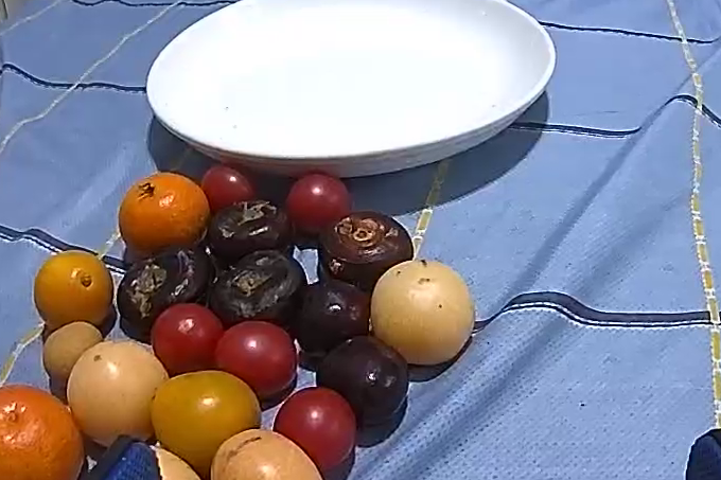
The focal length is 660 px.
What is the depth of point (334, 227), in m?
0.293
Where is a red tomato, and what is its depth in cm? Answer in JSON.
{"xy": [185, 334], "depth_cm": 23.7}
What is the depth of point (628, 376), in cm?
24.9
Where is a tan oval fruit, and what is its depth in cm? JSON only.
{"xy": [420, 304], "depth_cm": 24.4}
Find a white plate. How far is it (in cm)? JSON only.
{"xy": [344, 75], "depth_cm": 42.5}
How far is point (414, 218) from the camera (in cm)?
32.7
